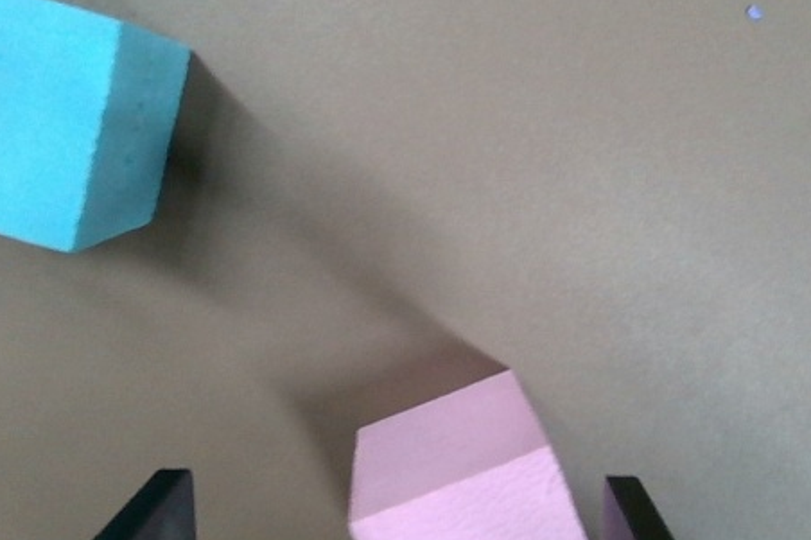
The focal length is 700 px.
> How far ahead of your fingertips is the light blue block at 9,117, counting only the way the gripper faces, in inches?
0.4
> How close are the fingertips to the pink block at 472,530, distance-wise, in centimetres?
3.5
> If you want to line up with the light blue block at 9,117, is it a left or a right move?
left
